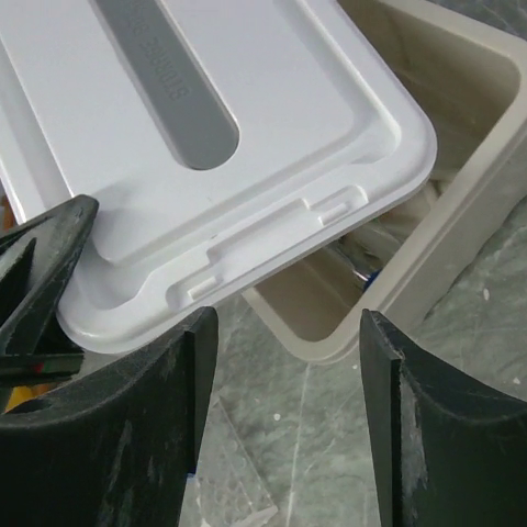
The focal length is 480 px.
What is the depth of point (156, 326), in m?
0.231
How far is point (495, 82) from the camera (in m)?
0.284
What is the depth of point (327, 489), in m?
0.415
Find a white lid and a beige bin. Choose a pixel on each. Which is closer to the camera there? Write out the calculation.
White lid: at (222, 114), depth ≈ 25.6 cm
Beige bin: at (474, 74), depth ≈ 29.5 cm
Comparison: 25.6 < 29.5
Closer to the camera: white lid
